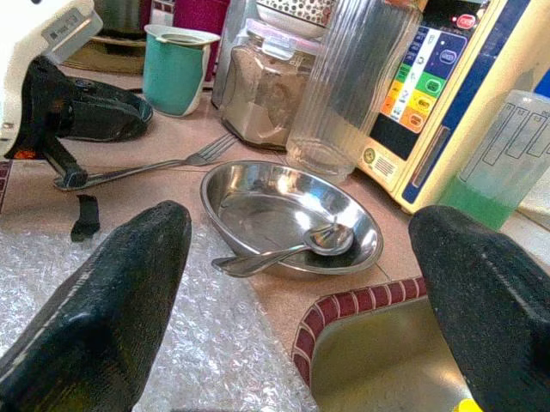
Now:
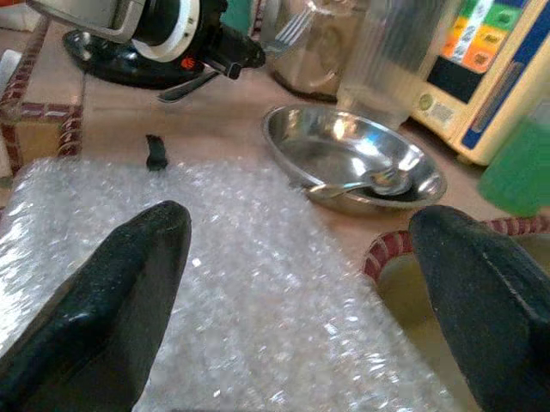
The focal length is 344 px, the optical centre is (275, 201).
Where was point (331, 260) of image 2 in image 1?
[258, 339]
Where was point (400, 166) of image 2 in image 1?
[343, 222]
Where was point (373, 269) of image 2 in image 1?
[307, 340]
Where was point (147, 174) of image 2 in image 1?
[69, 245]
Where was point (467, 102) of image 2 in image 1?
[405, 159]
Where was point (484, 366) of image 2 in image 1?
on the gripper
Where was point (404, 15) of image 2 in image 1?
[345, 76]
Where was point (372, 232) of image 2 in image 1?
[310, 296]
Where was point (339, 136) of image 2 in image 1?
[284, 191]
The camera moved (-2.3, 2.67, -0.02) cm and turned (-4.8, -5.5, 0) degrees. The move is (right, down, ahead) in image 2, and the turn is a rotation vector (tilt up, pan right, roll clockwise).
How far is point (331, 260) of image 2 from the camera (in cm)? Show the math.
In image 1: (258, 339)
Lens distortion: small
Corrected for the turn = (258, 339) rotated by (4.8, 5.5, 0) degrees = (291, 307)
Parallax in y = 307 − 260 = 47 px
Pixels from centre = 307 − 201 = 106 px
Depth = (focal length × move down − pixels from centre × move ahead) ÷ parallax = (344 × 2.67 − 106 × (-0.02)) ÷ 47 = (918.48 − (-2.12)) ÷ 47 = 920.6 ÷ 47 = 19.6 cm
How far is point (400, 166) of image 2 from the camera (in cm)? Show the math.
In image 1: (343, 222)
Lens distortion: small
Corrected for the turn = (343, 222) rotated by (4.8, 5.5, 0) degrees = (378, 193)
Parallax in y = 193 − 166 = 27 px
Pixels from centre = 193 − 201 = -8 px
Depth = (focal length × move down − pixels from centre × move ahead) ÷ parallax = (344 × 2.67 − (-8) × (-0.02)) ÷ 27 = (918.48 − 0.16) ÷ 27 = 918.32 ÷ 27 = 34.0 cm
